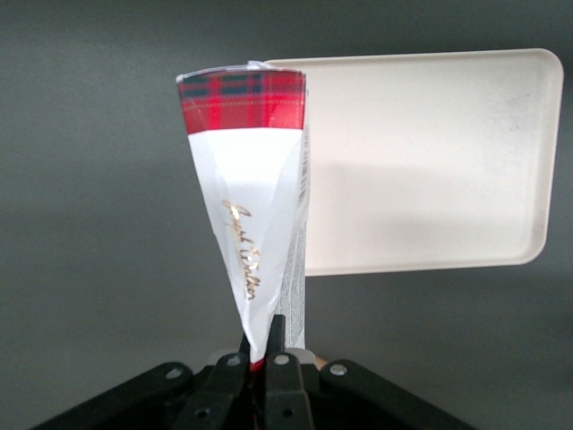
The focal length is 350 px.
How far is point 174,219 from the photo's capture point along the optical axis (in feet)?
1.463

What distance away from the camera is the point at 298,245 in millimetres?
154

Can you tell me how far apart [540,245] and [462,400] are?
0.813 ft

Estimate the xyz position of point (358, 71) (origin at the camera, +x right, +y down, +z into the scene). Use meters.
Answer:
(0.082, -0.176, 0.409)

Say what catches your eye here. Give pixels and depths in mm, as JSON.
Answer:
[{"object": "dark table", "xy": [90, 179], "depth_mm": 435}, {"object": "box", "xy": [246, 206], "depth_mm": 115}]

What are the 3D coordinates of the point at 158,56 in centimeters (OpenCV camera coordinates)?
(-15.4, -19.1, 40.6)

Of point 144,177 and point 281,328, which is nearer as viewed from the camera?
point 281,328

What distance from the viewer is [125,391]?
0.100 m

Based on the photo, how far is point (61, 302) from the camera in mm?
468

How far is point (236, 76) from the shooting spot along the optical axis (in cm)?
10.8

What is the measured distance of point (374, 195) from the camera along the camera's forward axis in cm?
44.0

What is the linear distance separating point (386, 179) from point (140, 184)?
310 mm

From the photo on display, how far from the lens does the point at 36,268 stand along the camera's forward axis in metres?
0.458

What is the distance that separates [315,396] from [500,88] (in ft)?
1.469

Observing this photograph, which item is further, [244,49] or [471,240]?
[471,240]

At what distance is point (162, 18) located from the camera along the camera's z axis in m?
0.397

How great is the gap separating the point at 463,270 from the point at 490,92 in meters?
0.225

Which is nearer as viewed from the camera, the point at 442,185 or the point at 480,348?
the point at 442,185
